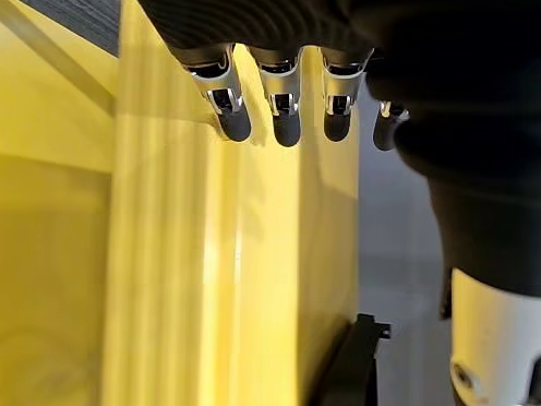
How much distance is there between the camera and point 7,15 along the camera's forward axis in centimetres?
39.6

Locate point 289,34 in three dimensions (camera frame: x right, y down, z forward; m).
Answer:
(0.005, -0.040, 0.082)

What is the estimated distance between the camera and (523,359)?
2.37 inches

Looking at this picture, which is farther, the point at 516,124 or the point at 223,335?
the point at 223,335

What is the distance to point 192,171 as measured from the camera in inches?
5.22

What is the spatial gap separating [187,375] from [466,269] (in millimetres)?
106

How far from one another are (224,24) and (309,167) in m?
0.169

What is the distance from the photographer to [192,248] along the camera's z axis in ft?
0.425

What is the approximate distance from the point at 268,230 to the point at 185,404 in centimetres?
8.7

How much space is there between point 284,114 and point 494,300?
0.114 m

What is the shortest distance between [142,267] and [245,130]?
2.60 inches

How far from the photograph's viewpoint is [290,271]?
0.211m

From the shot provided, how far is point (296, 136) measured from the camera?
0.551 feet

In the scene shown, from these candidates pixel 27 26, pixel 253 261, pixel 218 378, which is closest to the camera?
pixel 218 378

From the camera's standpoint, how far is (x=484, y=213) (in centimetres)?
5.2

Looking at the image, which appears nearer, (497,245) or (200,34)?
(497,245)

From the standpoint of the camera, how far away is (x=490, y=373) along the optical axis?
65 millimetres

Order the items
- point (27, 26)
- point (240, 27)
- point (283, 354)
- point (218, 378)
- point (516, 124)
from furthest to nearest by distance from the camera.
point (27, 26)
point (283, 354)
point (218, 378)
point (240, 27)
point (516, 124)

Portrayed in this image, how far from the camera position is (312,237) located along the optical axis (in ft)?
0.821

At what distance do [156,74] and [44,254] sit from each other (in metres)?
0.357

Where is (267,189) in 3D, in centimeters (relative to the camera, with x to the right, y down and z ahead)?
(-0.1, -0.7, 18.2)

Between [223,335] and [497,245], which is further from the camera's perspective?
[223,335]

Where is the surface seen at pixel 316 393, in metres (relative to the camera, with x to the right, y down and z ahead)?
(0.034, 0.140, 0.243)
